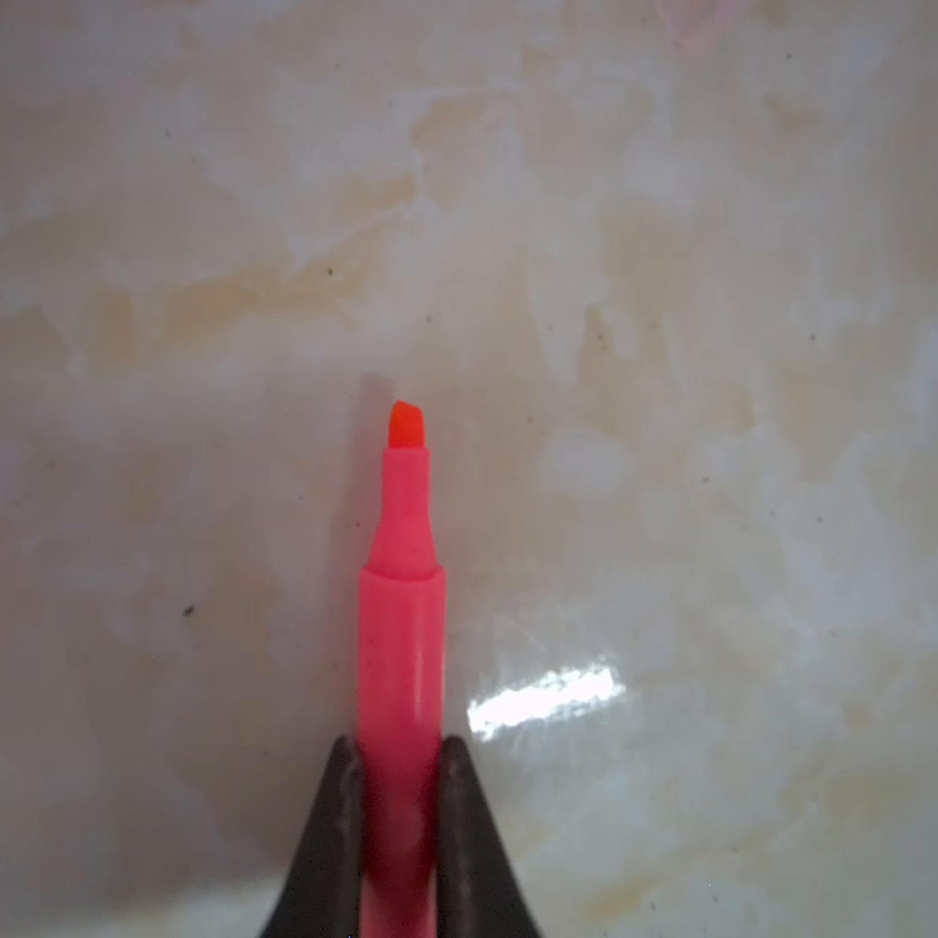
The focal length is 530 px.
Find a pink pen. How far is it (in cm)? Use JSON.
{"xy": [402, 584], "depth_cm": 8.5}
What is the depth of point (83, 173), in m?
0.09
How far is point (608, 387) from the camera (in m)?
0.10
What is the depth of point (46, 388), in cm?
8.7
